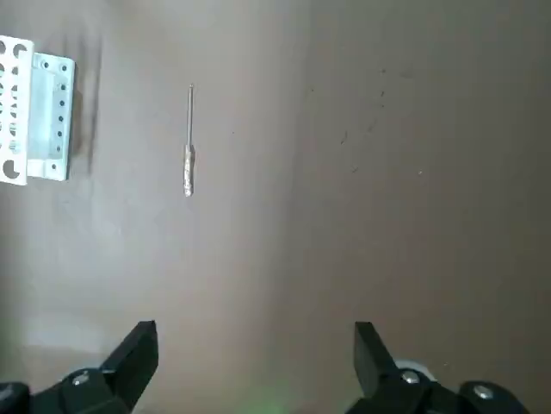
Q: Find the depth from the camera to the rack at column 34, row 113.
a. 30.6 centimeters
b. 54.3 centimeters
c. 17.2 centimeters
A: b
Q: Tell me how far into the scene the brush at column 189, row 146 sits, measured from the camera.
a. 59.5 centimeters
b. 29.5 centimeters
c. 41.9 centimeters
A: a
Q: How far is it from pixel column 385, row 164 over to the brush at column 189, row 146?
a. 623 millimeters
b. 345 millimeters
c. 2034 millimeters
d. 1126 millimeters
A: b
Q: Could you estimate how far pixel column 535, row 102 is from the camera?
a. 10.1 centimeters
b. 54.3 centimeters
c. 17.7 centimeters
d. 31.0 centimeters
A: b
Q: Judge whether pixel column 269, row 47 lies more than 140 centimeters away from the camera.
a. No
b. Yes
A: a
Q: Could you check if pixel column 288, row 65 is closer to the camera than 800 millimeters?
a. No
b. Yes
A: b
